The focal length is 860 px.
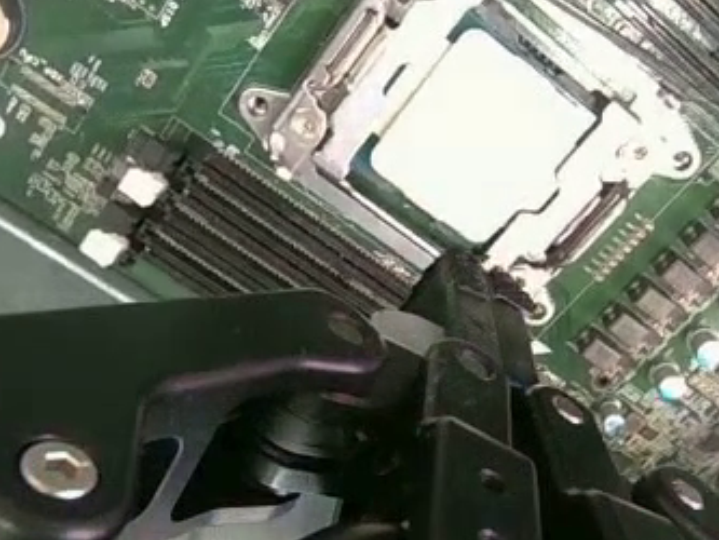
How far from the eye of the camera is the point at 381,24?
20.5cm

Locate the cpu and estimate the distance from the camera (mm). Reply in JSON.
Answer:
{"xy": [482, 128], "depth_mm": 211}

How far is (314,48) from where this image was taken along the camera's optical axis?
0.214 metres

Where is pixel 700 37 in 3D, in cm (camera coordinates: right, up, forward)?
(8.2, 5.5, 20.6)

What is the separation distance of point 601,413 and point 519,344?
0.411 feet

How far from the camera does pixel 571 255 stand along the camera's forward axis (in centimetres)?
22.5

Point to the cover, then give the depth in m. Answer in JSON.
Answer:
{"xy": [346, 55], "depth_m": 0.208}

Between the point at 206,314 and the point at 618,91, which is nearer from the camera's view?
the point at 206,314

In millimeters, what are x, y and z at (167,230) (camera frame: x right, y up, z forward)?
(-50, 10, 232)

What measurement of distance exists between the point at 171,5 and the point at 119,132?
0.116 feet

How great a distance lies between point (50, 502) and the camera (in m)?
0.067

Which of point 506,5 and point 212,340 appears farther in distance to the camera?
point 506,5

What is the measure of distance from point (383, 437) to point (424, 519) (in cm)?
3.1

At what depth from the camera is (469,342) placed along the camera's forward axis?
0.426ft

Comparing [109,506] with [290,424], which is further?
[290,424]

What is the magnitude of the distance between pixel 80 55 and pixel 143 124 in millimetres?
21

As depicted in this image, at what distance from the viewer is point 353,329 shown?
11.2 centimetres

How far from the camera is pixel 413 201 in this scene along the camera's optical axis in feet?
0.725

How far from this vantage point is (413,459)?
9.5cm
